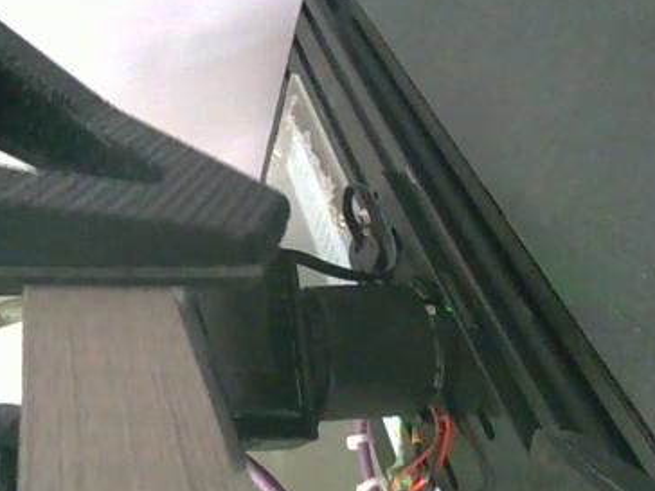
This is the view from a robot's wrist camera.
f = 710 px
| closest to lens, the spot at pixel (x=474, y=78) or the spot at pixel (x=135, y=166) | The spot at pixel (x=135, y=166). |
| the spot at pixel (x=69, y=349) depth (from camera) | 6.4 cm. |
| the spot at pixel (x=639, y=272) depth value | 23.9 cm. |
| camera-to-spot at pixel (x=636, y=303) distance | 24.1 cm. |
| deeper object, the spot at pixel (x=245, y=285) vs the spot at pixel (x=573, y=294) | The spot at pixel (x=573, y=294). |
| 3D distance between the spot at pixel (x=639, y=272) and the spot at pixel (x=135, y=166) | 19.7 cm. |
